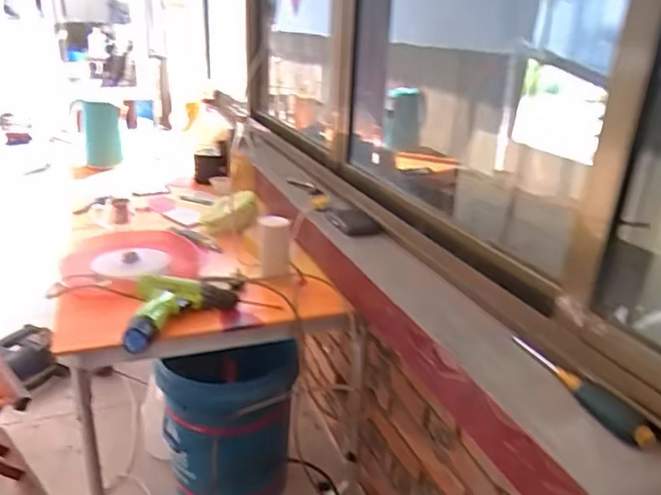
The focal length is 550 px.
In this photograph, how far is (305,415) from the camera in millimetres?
1491

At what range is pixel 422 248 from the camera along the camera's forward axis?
973mm

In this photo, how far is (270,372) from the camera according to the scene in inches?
42.20

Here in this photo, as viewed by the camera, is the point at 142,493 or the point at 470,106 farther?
the point at 470,106

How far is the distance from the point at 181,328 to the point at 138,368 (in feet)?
2.653

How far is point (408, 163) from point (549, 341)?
1.187 metres

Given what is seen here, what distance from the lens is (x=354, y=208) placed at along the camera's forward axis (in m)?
1.241

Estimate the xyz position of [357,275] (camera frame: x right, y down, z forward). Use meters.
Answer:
(0.048, 0.052, 1.017)

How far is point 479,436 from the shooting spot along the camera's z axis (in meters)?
0.697

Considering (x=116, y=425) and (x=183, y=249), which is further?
(x=116, y=425)

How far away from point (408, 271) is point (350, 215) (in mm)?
287

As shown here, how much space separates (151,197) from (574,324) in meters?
1.217

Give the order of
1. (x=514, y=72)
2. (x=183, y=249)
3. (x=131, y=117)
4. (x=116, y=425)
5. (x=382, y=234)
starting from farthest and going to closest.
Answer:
(x=131, y=117) → (x=514, y=72) → (x=116, y=425) → (x=183, y=249) → (x=382, y=234)

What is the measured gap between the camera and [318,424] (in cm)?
146.0

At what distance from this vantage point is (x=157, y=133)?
240.7 cm

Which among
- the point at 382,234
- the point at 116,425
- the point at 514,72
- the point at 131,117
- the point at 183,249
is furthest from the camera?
the point at 131,117

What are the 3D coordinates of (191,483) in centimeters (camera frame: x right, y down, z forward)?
(-29.7, 50.6, 116.7)

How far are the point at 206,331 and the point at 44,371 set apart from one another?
0.900 meters

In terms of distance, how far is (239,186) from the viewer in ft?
4.926

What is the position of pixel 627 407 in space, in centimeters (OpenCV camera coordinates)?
(31.2, 16.9, 60.4)

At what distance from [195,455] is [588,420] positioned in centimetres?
80.6

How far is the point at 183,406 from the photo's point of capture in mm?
1103

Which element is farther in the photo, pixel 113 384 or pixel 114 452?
pixel 113 384
